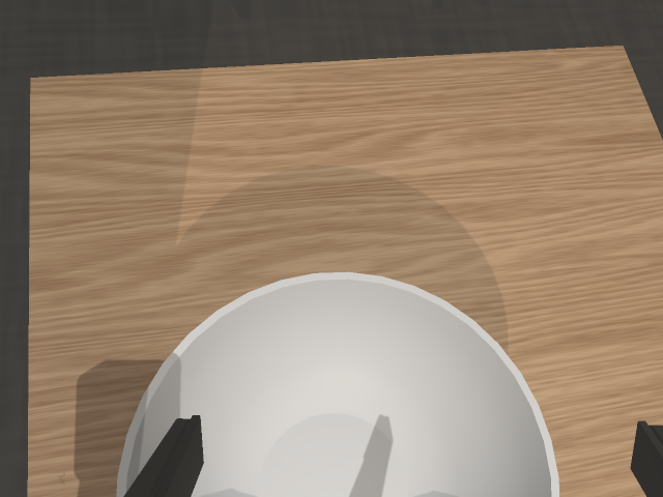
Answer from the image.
The spot at pixel 373,400 is at a depth of 290 millimetres.
The bowl at pixel 347,399 appears at a camera distance of 290 millimetres.
The distance between the lens and the spot at pixel 528,255 is 333 millimetres.
The spot at pixel 326,46 has a depth from the camera of 375 millimetres.
Of the spot at pixel 265,433 and the spot at pixel 96,171, nearest the camera position is the spot at pixel 265,433.
The distance from the spot at pixel 265,433 to the bowl at pixel 347,399 is 37 millimetres.
As for the spot at pixel 436,422 and the spot at pixel 391,111, the farther away is the spot at pixel 391,111.
